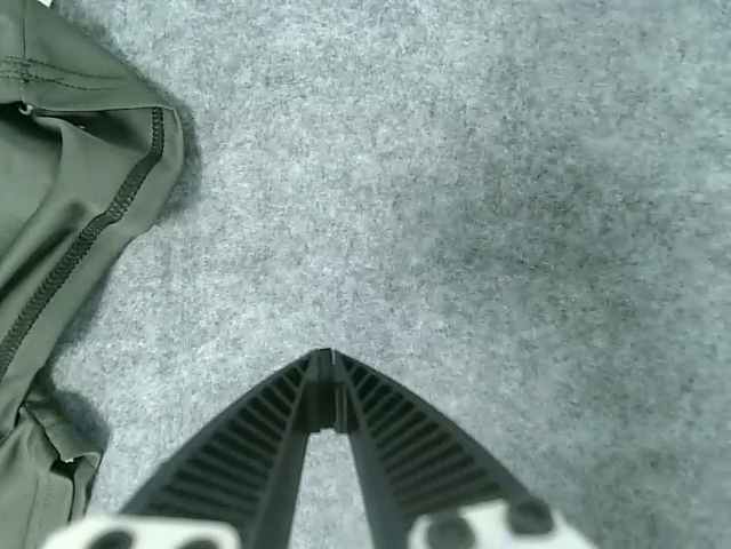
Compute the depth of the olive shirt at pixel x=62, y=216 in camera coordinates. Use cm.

20.2cm

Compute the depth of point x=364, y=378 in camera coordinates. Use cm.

12.4cm

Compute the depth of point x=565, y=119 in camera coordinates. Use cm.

21.8cm

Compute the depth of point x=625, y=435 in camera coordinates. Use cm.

21.6cm

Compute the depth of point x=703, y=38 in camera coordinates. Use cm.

21.3cm

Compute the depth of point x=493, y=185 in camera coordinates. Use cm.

22.0cm

